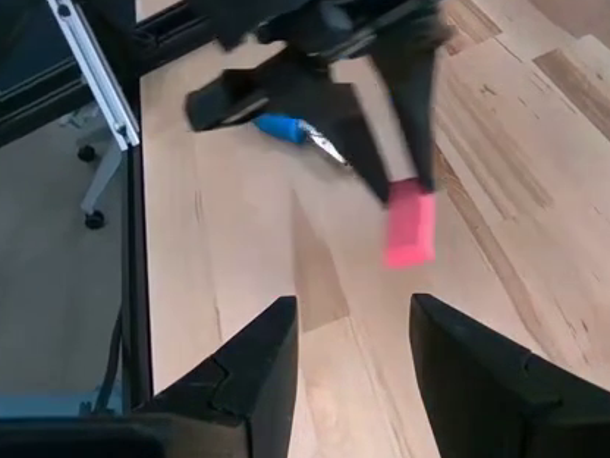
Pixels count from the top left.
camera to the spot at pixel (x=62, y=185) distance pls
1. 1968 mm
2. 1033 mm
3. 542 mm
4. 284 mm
1
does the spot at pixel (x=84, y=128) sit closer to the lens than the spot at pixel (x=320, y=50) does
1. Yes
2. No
2
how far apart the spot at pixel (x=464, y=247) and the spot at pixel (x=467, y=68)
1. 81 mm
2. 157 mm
2
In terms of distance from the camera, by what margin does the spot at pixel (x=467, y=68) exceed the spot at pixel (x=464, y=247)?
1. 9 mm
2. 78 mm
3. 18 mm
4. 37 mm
2
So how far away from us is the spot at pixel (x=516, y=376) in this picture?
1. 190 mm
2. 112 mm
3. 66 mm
3
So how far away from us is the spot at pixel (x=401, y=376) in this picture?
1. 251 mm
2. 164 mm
1
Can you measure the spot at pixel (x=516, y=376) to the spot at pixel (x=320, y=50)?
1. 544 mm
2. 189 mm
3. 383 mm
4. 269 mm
2
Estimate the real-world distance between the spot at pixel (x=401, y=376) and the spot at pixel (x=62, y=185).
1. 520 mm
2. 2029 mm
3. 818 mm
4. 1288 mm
2
